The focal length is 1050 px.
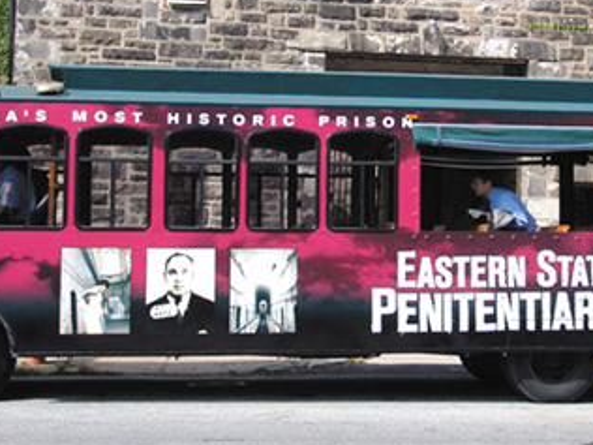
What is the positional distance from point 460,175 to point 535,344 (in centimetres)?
229

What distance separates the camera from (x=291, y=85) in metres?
10.5

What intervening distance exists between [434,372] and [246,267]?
408cm

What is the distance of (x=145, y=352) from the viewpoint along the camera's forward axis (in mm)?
9988

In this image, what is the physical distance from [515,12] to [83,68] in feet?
29.2

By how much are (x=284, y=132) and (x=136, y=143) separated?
145cm

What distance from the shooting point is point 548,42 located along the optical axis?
17.0 metres

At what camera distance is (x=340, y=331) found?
33.2ft

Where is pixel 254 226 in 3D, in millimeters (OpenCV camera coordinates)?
(-405, 36, 10133)

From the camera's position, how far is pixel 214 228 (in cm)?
1015

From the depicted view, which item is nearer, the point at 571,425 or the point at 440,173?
the point at 571,425

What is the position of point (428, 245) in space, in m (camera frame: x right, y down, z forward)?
(1.29, 0.22, 10.19)

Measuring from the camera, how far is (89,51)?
16.6 metres

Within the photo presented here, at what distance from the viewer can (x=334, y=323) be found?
1010cm

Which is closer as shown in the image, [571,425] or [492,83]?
[571,425]

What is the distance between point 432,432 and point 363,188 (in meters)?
2.72

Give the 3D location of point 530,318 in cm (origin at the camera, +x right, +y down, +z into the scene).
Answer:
(228, 94, 1013)

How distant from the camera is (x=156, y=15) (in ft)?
54.8

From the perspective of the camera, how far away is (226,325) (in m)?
10.1

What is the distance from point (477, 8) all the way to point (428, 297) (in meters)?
8.18
